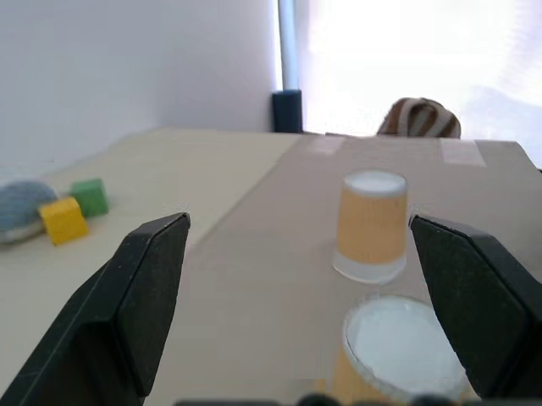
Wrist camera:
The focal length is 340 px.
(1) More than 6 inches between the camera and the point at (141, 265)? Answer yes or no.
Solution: no
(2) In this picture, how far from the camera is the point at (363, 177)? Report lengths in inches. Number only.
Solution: 11.5
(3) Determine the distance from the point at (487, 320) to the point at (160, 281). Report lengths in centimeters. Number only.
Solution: 7.1
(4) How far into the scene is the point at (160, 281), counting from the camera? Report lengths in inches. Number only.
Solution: 3.0
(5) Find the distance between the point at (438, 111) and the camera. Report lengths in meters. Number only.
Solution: 1.115
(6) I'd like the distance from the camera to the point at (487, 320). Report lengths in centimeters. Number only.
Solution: 6.7
